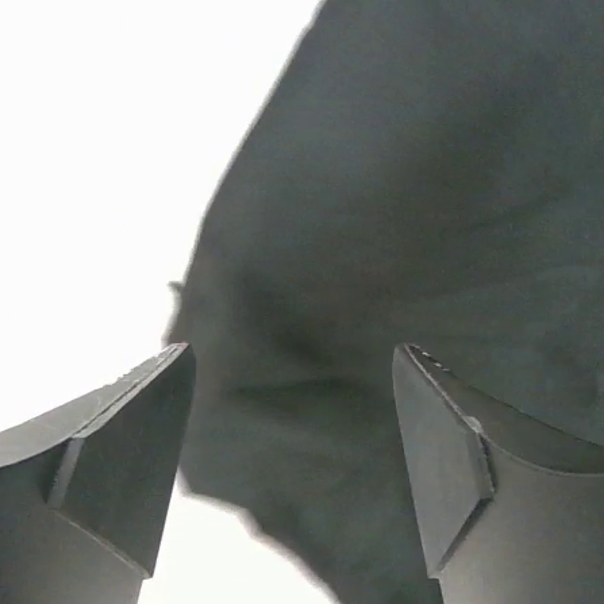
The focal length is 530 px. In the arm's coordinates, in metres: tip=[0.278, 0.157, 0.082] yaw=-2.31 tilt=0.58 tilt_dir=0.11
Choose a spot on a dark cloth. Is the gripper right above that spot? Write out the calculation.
Dark cloth: at (489, 170)
Where the gripper would land: (367, 271)
Offset right in the image: about 0.037 m
Offset up in the image: about 0.041 m
Image right, in the arm's axes = (cos(yaw), sin(yaw)) = (cos(-2.31), sin(-2.31)) = (-0.674, -0.739)
Image up, in the arm's axes = (-sin(yaw), cos(yaw)) = (0.739, -0.674)
Move = offset right * image right + offset up * image up = 0.037 * (-0.674, -0.739) + 0.041 * (0.739, -0.674) = (0.005, -0.055) m
New position = tip + move = (0.278, 0.157) + (0.005, -0.055) = (0.283, 0.102) m
Length of the move = sqrt(0.005^2 + (-0.055)^2) = 0.055 m
Lined up (within 0.02 m)? 0.055 >= 0.02, so no
